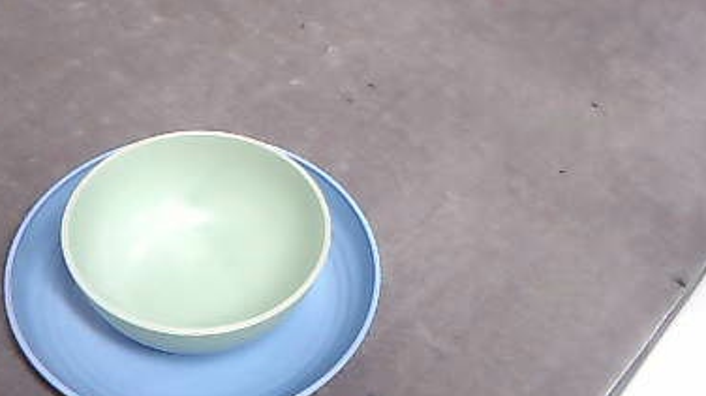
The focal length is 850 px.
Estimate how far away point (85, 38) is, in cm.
61.7
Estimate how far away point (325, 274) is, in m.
0.494
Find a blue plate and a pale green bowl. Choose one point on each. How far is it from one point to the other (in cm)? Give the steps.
Blue plate: at (149, 389), depth ~ 43.9 cm
Pale green bowl: at (198, 229), depth ~ 50.4 cm
Difference across the image ~ 8.3 cm
Depth difference = 50.4 - 43.9 = 6.5 cm
Total distance = sqrt(difference across the image**2 + depth difference**2) = sqrt(8.3**2 + 6.5**2) = 10.5 cm
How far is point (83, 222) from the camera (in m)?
0.467
